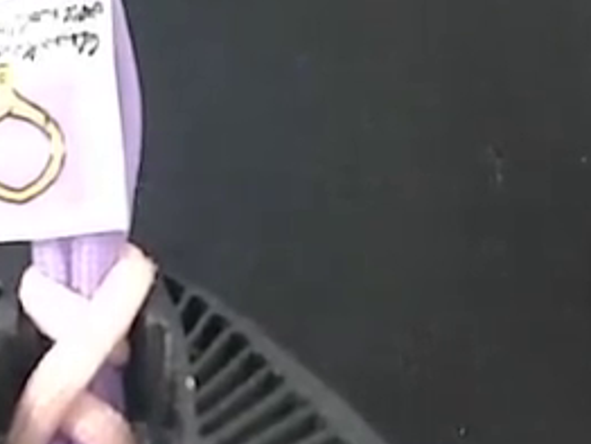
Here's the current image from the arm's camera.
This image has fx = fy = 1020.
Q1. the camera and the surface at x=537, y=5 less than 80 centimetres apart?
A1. Yes.

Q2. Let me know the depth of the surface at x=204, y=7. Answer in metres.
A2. 0.367 metres.

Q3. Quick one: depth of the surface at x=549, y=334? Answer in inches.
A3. 13.5 inches.

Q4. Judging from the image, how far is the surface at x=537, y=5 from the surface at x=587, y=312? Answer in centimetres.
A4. 10.9 centimetres.

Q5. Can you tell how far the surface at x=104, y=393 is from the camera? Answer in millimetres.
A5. 130 millimetres.

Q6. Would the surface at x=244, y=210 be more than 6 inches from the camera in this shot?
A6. Yes.

